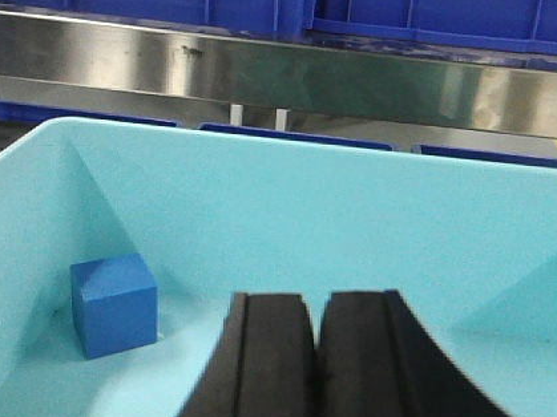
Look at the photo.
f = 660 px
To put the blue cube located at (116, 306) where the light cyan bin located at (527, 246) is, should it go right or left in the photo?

right

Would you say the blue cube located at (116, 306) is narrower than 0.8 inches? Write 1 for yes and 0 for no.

0

